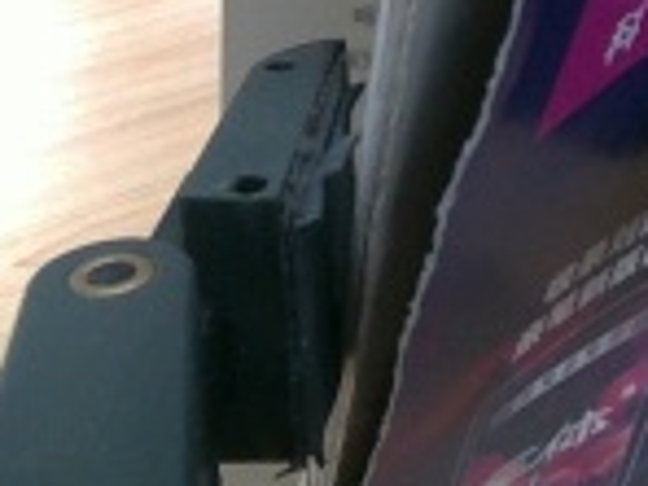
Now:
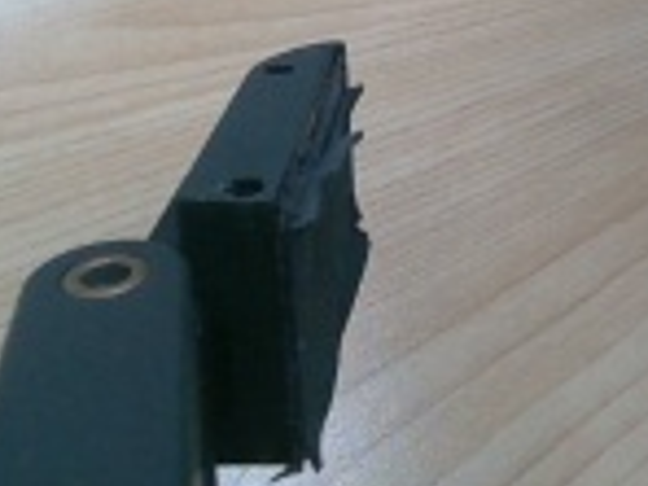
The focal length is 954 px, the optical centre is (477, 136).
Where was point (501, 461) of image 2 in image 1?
out of view
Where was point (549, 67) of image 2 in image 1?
hidden
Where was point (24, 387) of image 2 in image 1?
on the gripper
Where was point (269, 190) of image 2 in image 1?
on the gripper
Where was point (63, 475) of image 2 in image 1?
on the gripper
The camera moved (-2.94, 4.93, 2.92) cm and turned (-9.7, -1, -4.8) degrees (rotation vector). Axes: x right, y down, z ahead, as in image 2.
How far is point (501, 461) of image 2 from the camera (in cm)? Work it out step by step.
In image 1: out of view, so can't triangulate
Estimated depth ≈ 17.4 cm
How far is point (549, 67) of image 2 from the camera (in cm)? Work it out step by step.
In image 1: hidden, so can't triangulate
Estimated depth ≈ 24.9 cm
